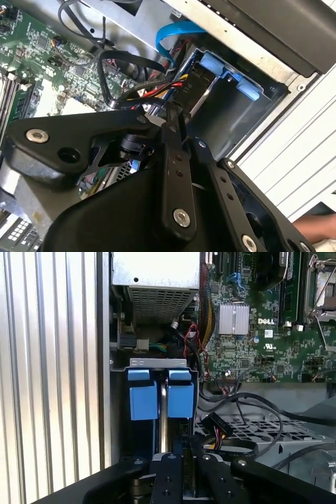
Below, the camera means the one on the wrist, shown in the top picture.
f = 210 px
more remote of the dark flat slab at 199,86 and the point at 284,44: dark flat slab at 199,86
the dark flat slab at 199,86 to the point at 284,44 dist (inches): 2.4
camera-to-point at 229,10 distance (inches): 4.6
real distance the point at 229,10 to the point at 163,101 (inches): 2.9
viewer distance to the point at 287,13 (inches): 4.5
